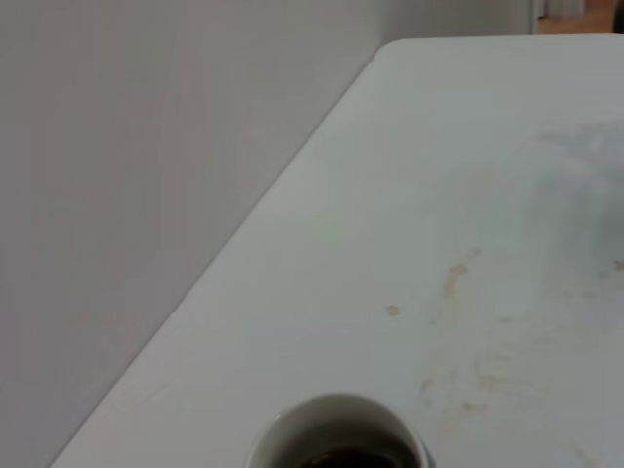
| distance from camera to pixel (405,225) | 476 millimeters |
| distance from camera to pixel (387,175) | 530 millimeters |
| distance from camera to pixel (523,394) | 346 millimeters |
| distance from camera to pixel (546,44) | 632 millimeters |
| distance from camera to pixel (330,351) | 403 millimeters |
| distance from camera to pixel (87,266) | 388 millimeters |
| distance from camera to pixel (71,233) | 372 millimeters |
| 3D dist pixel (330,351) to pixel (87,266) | 169 millimeters |
